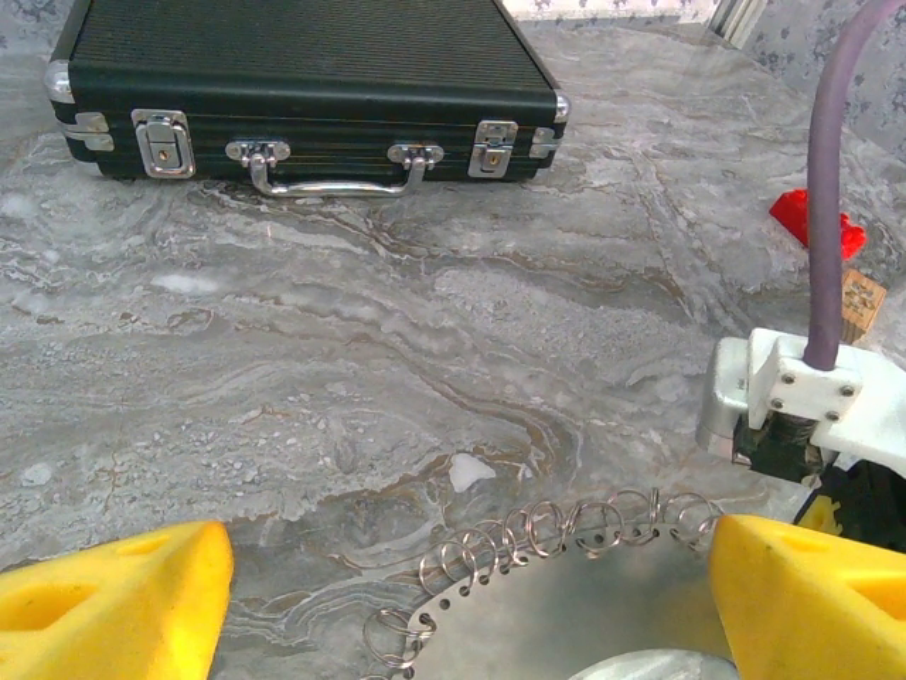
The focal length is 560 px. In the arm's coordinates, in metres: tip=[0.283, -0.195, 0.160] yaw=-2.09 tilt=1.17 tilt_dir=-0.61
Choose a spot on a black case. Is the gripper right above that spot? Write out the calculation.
Black case: pixel (370, 98)
Where the gripper would land: below the image
Offset right in the image ≈ -0.042 m
Offset up in the image ≈ 0.281 m
Image right, in the arm's axes = (cos(yaw), sin(yaw)) = (cos(-2.09), sin(-2.09)) = (-0.496, -0.868)
Image up, in the arm's axes = (-sin(yaw), cos(yaw)) = (0.868, -0.496)
Move = offset right * image right + offset up * image up = -0.042 * (-0.496, -0.868) + 0.281 * (0.868, -0.496) = (0.265, -0.103) m
Goal = tip + move = (0.283, -0.195) + (0.265, -0.103) = (0.548, -0.298) m
Length of the move = sqrt(0.265^2 + (-0.103)^2) = 0.284 m
Lined up (within 0.02 m)? 0.284 >= 0.02, so no
